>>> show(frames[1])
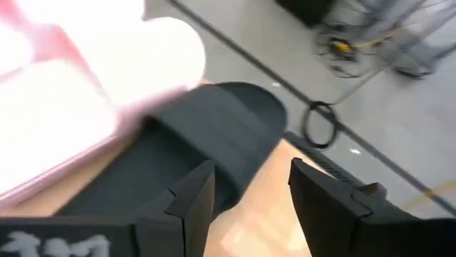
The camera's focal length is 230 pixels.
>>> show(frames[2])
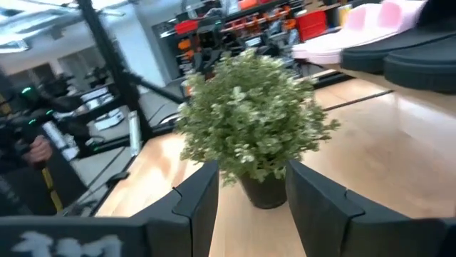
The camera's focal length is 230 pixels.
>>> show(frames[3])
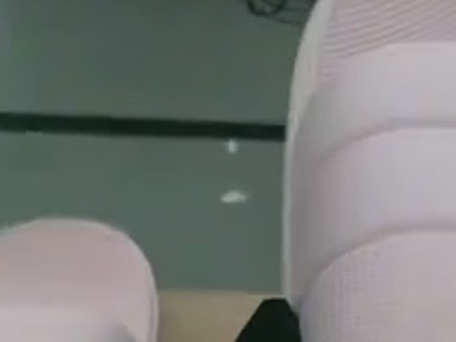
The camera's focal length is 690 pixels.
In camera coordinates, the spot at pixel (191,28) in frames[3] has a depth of 2.1 m.
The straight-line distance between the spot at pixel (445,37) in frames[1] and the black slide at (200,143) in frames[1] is 3.4 m.
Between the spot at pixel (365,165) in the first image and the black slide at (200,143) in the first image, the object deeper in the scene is the spot at pixel (365,165) in the first image.
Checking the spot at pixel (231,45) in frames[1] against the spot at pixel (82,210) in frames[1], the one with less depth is the spot at pixel (82,210) in frames[1].
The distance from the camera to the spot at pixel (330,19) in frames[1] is 2.2 m.
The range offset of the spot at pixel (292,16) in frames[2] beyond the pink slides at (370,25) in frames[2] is 1.9 m.
